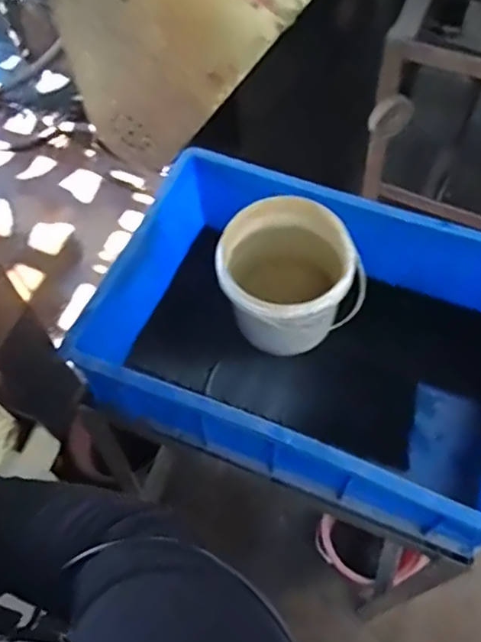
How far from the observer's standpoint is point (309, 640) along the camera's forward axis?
1.166m

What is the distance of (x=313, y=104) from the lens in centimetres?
128.4

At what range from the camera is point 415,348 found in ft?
2.619

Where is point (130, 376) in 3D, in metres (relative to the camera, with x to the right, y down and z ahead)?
(-0.117, 0.060, 0.630)

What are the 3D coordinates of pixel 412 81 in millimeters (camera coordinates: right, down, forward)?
(508, -700, 1762)

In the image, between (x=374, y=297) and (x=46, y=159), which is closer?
(x=374, y=297)

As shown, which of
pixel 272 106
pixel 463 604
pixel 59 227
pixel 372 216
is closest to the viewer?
pixel 372 216

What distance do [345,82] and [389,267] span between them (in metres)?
0.620

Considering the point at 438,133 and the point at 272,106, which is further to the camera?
the point at 438,133

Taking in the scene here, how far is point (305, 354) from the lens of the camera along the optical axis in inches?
31.04

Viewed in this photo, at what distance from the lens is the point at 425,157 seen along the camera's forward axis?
1.841 meters

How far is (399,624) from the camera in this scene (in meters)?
1.156

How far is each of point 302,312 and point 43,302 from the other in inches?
46.39

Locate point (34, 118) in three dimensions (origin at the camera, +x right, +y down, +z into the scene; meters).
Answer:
(-0.639, -0.627, 1.889)

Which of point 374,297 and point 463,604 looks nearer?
point 374,297

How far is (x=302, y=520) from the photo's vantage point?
125.2 cm

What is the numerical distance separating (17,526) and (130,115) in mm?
1260

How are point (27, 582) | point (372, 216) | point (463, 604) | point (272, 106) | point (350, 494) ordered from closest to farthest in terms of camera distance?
point (27, 582), point (350, 494), point (372, 216), point (463, 604), point (272, 106)

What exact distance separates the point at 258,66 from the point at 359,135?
0.274 meters

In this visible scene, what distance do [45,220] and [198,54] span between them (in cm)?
69.9

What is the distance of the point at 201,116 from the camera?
1.327m

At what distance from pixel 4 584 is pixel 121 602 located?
7.30 inches

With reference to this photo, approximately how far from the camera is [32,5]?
185.6cm
